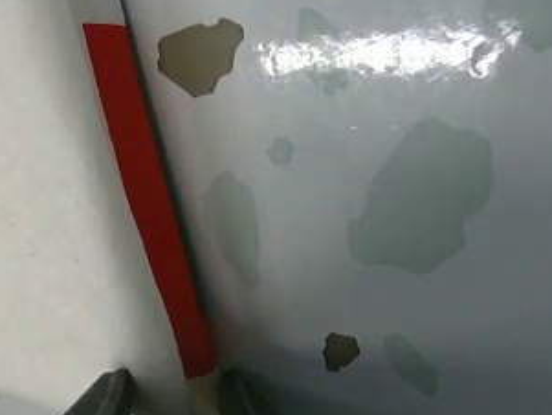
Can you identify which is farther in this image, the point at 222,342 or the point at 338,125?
the point at 222,342

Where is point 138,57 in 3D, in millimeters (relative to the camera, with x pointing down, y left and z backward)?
(-25, 23, -122)

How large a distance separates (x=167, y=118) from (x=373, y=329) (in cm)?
4.9

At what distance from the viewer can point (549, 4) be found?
0.081m

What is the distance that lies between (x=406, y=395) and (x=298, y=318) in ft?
0.073

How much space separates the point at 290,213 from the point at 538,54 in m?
0.045

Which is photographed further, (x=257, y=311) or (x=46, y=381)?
(x=46, y=381)

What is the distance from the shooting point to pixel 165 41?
0.117m

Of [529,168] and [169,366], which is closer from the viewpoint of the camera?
[529,168]

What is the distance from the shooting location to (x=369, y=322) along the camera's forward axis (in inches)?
4.58

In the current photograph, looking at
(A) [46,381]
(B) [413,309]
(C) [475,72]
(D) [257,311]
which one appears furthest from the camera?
(A) [46,381]

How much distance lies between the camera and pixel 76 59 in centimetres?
11.4

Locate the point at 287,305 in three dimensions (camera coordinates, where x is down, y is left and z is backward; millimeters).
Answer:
(17, -2, -126)

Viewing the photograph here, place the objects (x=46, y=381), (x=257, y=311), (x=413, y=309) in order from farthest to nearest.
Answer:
(x=46, y=381), (x=257, y=311), (x=413, y=309)

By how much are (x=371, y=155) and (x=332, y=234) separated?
0.016 meters

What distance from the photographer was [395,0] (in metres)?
0.091

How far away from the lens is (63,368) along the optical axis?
15.8cm

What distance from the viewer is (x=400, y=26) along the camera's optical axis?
0.092 metres

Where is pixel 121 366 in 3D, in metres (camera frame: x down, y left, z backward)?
(0.032, 0.031, -0.142)

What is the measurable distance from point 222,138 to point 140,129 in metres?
0.015

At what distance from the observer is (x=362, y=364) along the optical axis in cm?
12.1

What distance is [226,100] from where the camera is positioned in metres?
0.114
